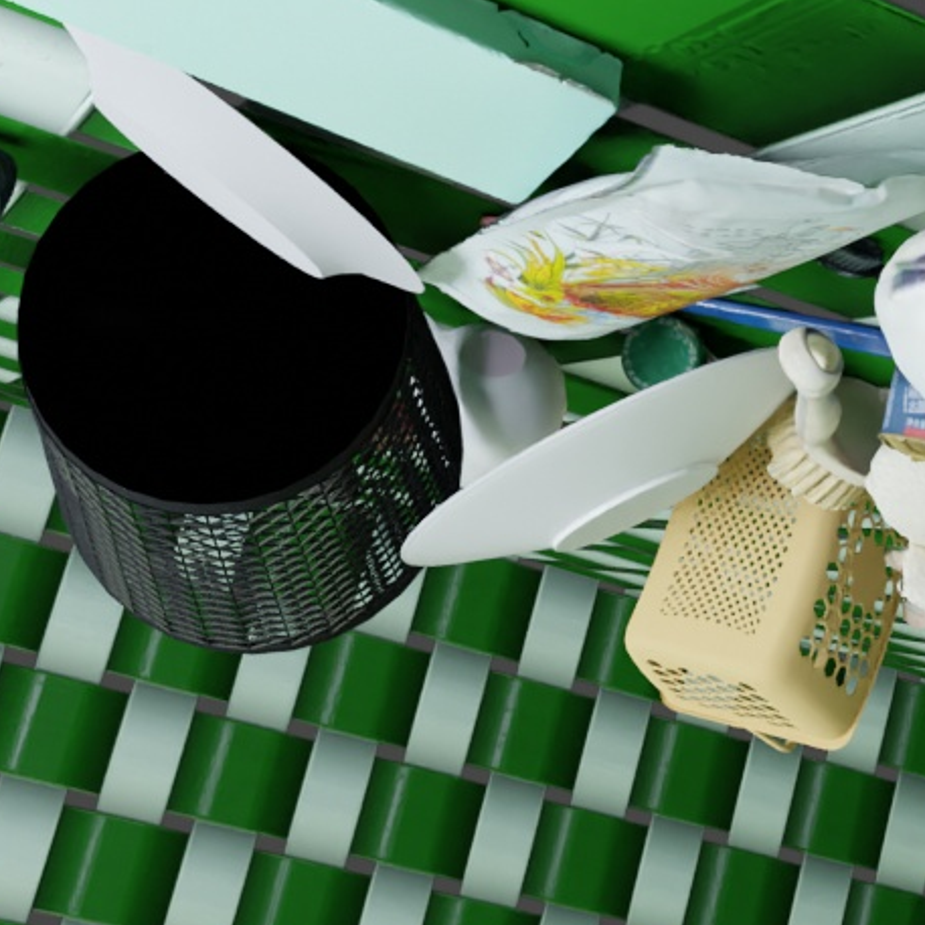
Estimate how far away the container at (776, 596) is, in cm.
107.4
